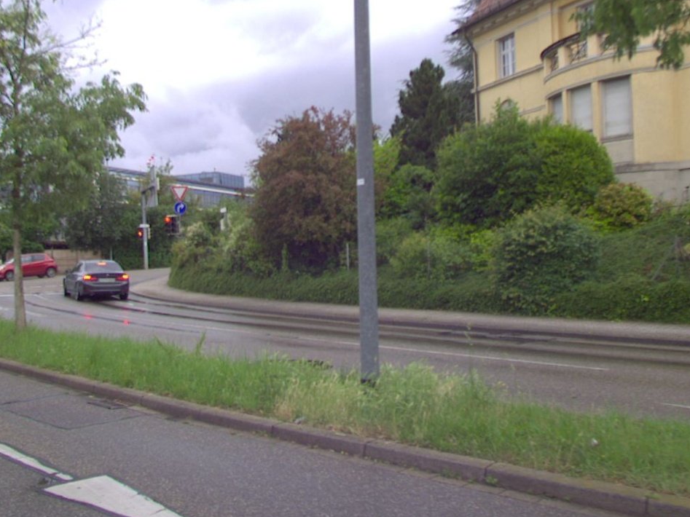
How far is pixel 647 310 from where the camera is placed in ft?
49.3

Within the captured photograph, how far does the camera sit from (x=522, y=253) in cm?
1681

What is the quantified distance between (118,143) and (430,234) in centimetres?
1219

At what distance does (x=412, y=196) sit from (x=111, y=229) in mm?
34921

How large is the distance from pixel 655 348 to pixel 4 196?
36.8 feet

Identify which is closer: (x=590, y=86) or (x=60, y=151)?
(x=60, y=151)

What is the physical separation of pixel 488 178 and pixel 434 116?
8.40 metres

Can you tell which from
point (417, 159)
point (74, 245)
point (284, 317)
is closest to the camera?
point (284, 317)

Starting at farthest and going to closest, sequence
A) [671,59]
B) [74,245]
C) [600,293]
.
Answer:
[74,245] > [600,293] > [671,59]

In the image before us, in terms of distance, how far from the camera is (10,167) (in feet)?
37.3

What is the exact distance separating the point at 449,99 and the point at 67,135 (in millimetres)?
20134

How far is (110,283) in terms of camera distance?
82.6ft

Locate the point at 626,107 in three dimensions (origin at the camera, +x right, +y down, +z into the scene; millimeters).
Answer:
(8600, -4517, 22945)

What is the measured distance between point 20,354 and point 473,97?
115 feet

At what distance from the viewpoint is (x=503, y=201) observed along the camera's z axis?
20.4 metres

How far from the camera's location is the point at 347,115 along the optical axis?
2313 centimetres

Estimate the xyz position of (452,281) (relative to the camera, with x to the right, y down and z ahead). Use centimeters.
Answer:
(274, 57, 1904)

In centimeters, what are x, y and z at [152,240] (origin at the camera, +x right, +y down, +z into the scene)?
(-1550, -139, 5751)

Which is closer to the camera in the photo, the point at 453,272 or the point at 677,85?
the point at 453,272

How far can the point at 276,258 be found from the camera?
2429 centimetres

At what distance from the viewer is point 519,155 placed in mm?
19621

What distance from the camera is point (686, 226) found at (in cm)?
1730

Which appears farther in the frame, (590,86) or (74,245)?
(74,245)
